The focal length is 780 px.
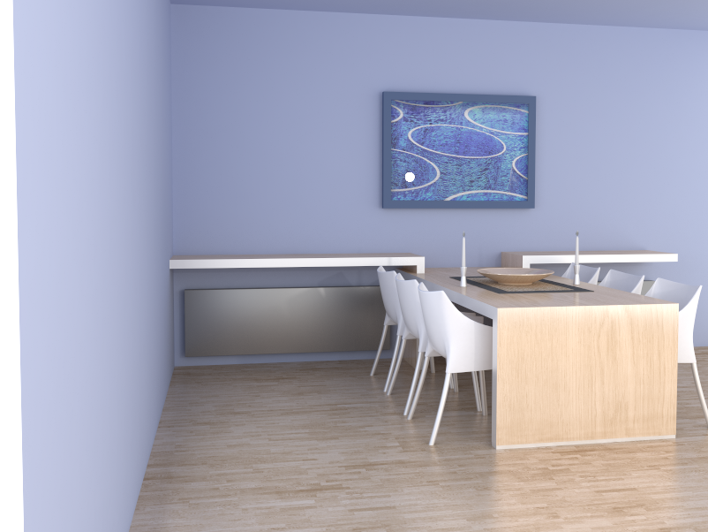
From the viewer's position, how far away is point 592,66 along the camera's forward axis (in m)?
6.34

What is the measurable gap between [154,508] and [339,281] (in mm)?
3098

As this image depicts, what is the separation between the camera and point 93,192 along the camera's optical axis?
2213mm

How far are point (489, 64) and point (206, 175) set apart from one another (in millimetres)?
2406

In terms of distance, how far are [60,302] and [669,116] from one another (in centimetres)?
593

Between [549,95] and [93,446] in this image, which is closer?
[93,446]

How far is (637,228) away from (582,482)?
3.56 meters

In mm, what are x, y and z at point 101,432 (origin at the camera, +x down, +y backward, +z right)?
(489, -2347, -744)

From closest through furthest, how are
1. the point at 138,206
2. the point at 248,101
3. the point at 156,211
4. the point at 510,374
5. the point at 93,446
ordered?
the point at 93,446 < the point at 138,206 < the point at 510,374 < the point at 156,211 < the point at 248,101

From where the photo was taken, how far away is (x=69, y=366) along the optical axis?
73.3 inches

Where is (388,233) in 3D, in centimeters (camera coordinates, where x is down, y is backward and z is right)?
(-25, -617, 28)

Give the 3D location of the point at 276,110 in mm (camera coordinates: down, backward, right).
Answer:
(-1181, -5950, -588)

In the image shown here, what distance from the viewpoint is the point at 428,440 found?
13.5 ft

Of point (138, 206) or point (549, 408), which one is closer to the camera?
point (138, 206)

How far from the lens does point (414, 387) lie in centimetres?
462

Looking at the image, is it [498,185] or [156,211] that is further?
[498,185]

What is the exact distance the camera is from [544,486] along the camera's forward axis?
3456 mm

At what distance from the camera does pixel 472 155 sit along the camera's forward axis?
6.16m

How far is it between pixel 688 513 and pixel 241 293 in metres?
3.64

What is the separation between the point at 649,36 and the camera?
6.41 metres

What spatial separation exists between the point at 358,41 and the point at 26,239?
4.89 metres

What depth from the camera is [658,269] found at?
6.59 m

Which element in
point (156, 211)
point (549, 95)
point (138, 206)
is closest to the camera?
point (138, 206)
